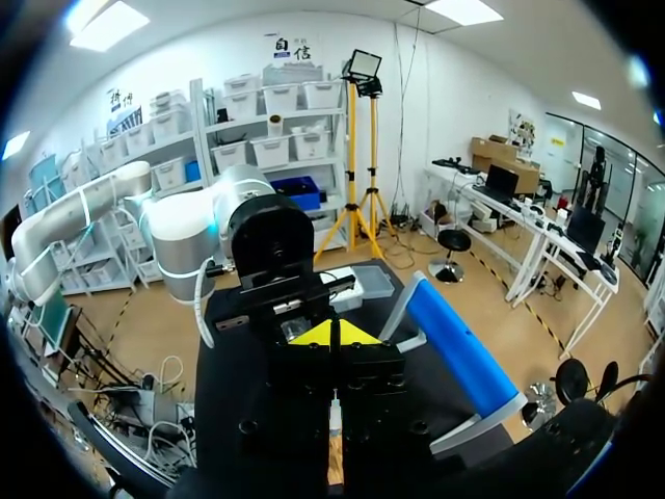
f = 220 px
Question: Tell me the distance from the camera to the surface at (470, 113).
Answer: 232 cm.

Question: Tell me the distance from the camera to the surface at (244, 133).
Answer: 173 cm.

Question: Tell me the distance from the camera to the surface at (263, 373).
Answer: 47 cm.

Question: Tell me the distance from the camera to the surface at (231, 390).
Answer: 41 cm.

